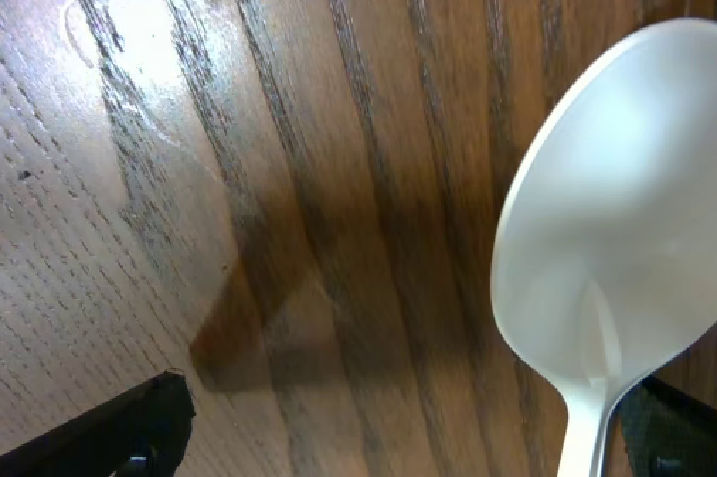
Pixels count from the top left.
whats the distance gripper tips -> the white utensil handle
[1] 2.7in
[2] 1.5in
2
